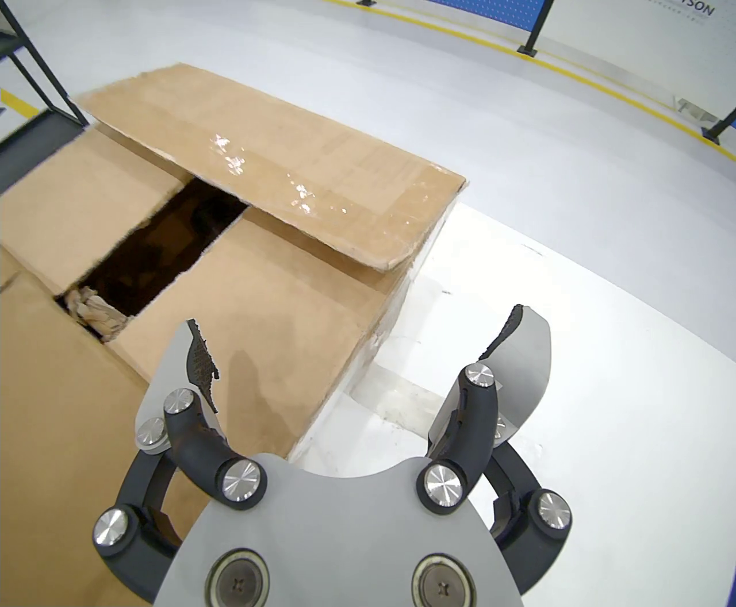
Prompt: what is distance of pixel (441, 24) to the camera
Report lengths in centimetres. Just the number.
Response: 206

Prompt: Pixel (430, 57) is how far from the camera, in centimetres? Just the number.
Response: 185

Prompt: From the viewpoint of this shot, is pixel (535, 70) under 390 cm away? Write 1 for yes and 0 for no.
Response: 1

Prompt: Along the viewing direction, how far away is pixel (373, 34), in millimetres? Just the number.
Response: 1997

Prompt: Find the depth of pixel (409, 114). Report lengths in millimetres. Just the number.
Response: 1550

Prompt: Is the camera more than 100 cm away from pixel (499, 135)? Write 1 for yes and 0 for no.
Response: 1

